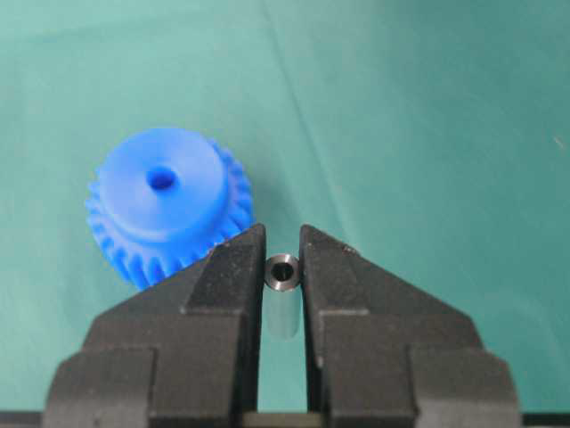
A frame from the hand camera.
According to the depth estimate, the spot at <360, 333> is 9.0 centimetres from the camera.
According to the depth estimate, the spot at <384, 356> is 8.3 centimetres from the camera.
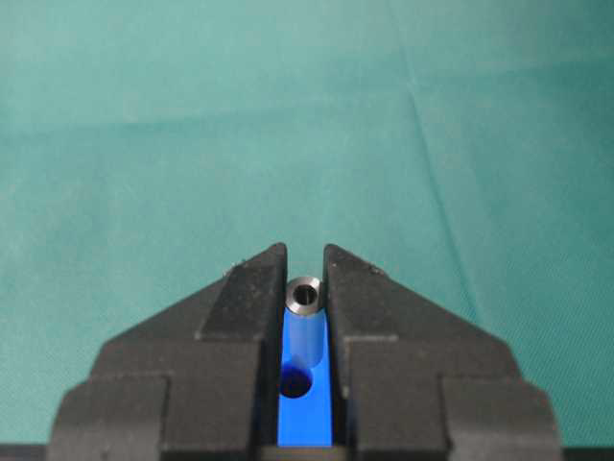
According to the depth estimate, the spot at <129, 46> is 35.6 centimetres from the camera.
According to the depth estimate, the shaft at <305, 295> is 15.2 centimetres from the camera.
